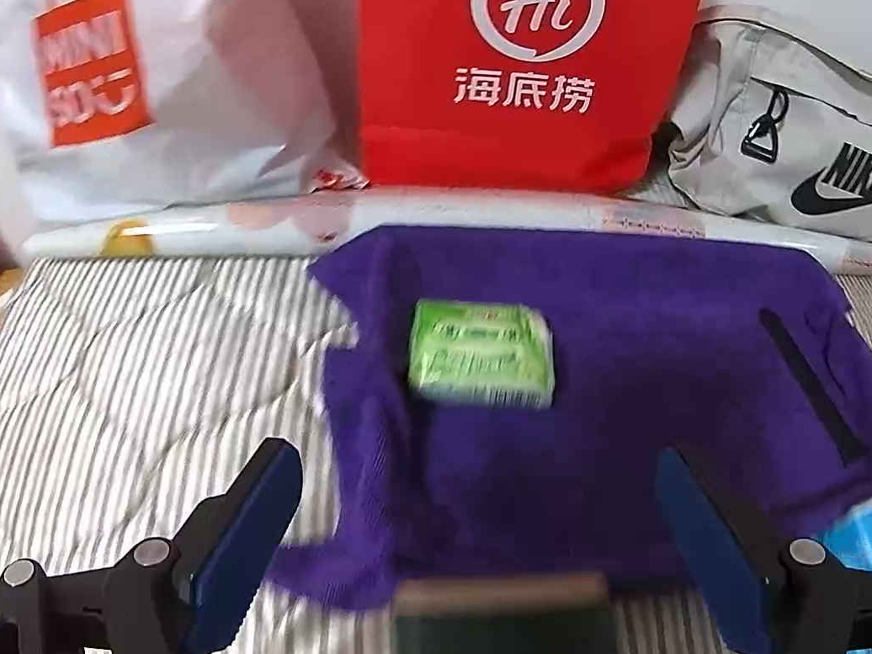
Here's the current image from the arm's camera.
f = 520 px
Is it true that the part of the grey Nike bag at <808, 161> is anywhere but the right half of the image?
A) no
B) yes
A
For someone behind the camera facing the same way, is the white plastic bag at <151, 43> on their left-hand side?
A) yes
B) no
A
